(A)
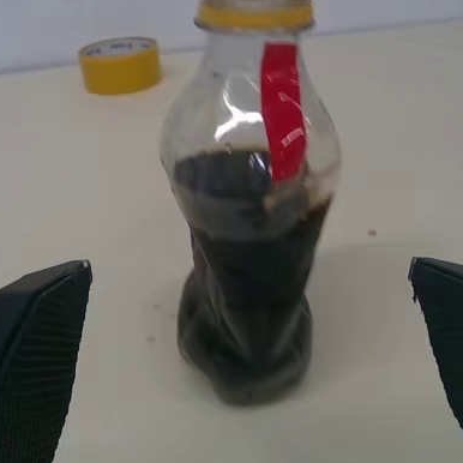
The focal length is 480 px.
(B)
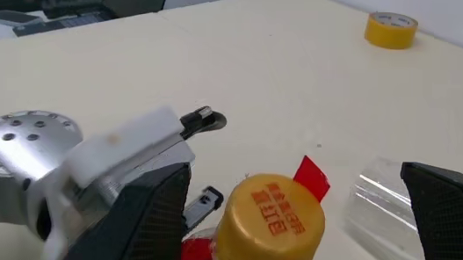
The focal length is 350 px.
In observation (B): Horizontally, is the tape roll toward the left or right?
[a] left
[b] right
[b]
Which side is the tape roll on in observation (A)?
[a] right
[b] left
[b]
